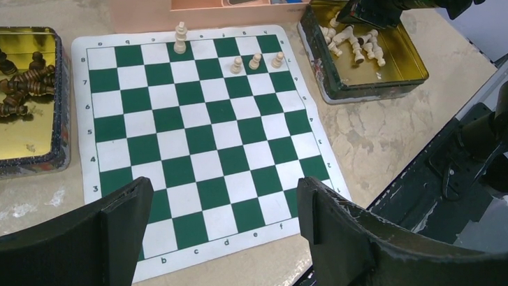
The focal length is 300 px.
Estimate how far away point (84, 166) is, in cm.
35.7
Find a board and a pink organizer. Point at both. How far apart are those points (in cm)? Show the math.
Board: at (197, 126), depth ≈ 41.0 cm
Pink organizer: at (151, 3), depth ≈ 40.9 cm
Difference across the image ≈ 18.0 cm
Depth difference = 41.0 - 40.9 = 0.1 cm
Straight-line distance = √(difference across the image² + depth difference²) = √(18.0² + 0.1²) = 18.0 cm
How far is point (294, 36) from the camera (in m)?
0.521
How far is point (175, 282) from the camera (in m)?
0.332
